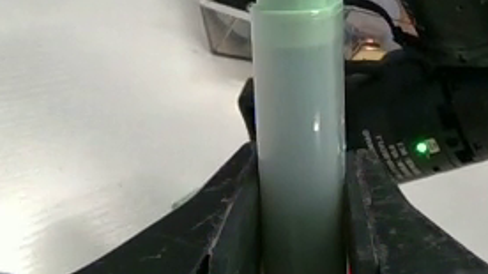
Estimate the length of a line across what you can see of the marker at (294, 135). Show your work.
Physical size ~ 1.5 cm
Edge pixels: (257, 135), (343, 135)
Apparent size = 343 - 257 = 86 px
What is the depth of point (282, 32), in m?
0.109
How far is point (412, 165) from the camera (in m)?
0.309
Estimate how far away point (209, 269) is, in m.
0.083
